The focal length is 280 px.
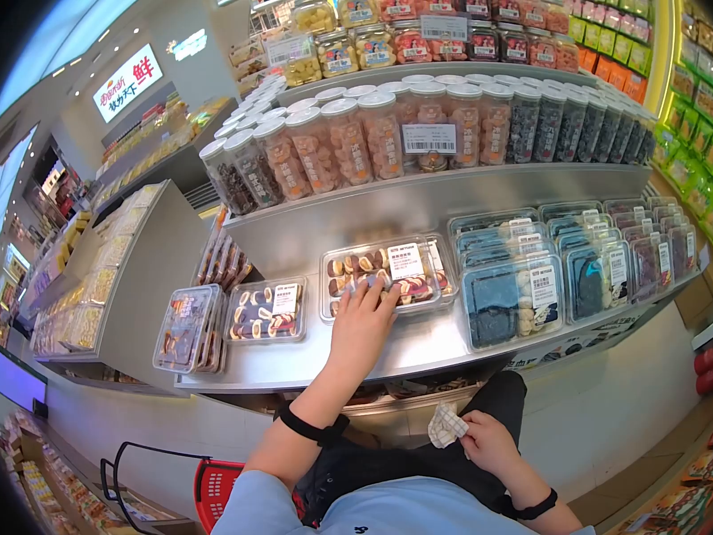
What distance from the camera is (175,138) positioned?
173.2 cm

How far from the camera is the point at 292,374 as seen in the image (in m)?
0.534

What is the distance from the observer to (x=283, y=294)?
593 millimetres

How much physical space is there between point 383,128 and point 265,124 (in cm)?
19.5

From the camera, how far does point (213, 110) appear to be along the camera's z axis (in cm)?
202.2

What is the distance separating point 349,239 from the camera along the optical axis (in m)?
0.612

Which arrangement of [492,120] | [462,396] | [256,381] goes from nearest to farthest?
[492,120]
[256,381]
[462,396]

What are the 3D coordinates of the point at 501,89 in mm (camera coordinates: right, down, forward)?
(226, -294, 332)

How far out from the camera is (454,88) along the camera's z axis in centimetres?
34.8

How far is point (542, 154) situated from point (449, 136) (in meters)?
0.208

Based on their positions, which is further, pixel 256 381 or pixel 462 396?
pixel 462 396

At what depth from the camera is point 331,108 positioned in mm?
375

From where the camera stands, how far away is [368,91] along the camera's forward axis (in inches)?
15.37

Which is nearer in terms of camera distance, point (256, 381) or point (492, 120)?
point (492, 120)

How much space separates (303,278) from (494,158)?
1.533 ft

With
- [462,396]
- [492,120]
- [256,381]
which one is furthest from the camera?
[462,396]

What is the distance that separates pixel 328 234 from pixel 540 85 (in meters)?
0.566

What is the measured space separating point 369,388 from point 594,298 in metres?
0.810

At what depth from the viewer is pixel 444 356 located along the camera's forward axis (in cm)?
59.0

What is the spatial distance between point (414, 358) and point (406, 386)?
29.9 centimetres

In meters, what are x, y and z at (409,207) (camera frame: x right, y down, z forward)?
(0.113, -0.130, 0.577)

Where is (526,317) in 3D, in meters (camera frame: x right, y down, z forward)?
(0.308, 0.089, 0.428)
